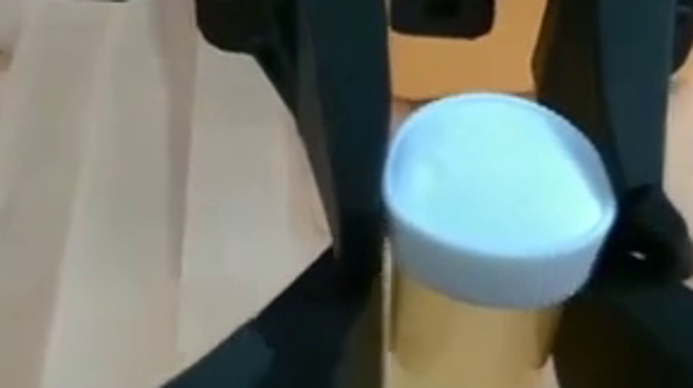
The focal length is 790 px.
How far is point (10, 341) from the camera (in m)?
0.279
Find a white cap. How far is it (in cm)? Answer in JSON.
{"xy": [497, 190], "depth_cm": 7.9}
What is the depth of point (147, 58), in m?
0.387
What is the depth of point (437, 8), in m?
0.166
